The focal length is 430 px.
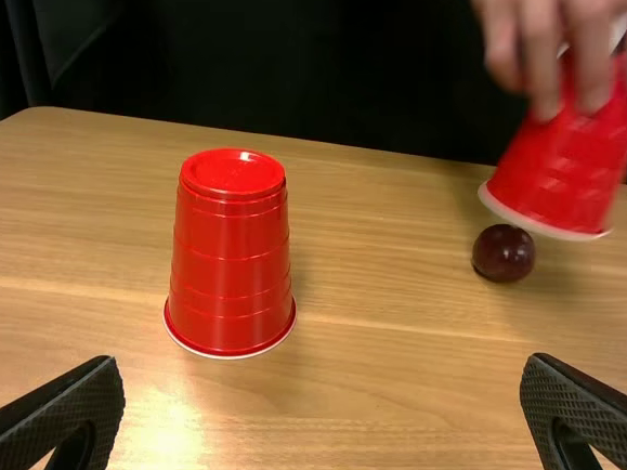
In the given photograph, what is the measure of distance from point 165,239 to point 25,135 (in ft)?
0.909

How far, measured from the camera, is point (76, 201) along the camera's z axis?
0.398m

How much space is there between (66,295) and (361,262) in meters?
0.231

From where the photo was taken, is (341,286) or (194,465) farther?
(341,286)

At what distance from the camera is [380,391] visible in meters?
0.265

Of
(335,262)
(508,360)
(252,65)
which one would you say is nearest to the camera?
(508,360)

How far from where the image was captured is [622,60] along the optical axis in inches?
9.61

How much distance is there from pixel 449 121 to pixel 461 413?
0.458 metres

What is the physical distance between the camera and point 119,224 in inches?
14.87

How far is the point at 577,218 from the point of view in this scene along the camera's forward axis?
26.7 cm

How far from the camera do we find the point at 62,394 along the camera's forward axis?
0.067 m

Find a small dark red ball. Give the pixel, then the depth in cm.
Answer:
(504,253), 35.5 cm

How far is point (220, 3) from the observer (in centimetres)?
55.6

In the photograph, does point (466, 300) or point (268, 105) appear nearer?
point (466, 300)

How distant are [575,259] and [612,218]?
0.148m

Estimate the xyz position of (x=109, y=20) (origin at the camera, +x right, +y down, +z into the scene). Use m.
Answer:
(-0.277, -0.292, 0.573)

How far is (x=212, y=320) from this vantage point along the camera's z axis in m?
0.260

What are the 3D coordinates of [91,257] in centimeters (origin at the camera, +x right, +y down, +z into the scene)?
(-17.6, 1.8, 33.7)
